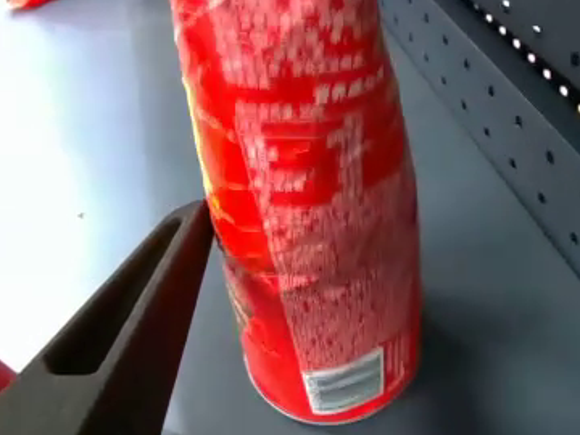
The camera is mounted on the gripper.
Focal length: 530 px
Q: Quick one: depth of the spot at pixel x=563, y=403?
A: ~7 in.
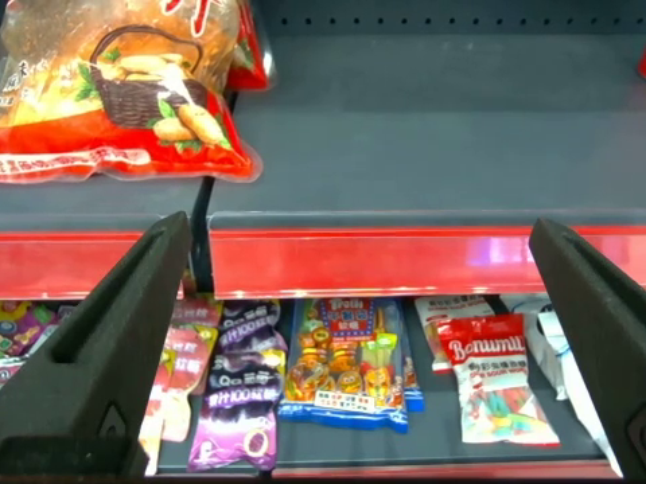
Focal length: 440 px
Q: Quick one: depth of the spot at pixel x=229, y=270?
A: ~9 in.
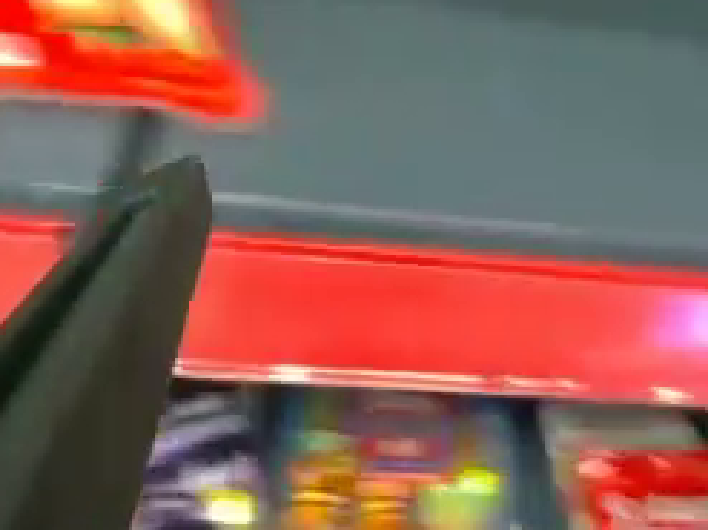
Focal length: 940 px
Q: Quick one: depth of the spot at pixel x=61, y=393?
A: ~4 in.
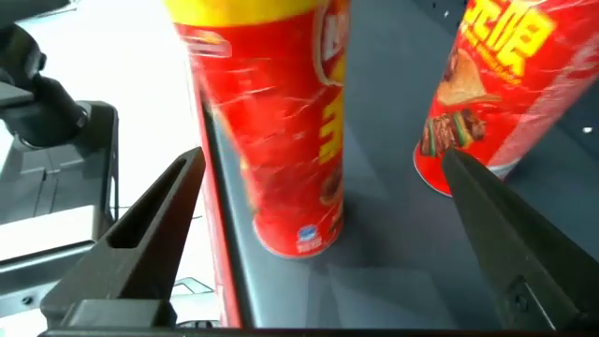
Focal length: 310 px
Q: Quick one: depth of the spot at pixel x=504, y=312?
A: ~3 in.
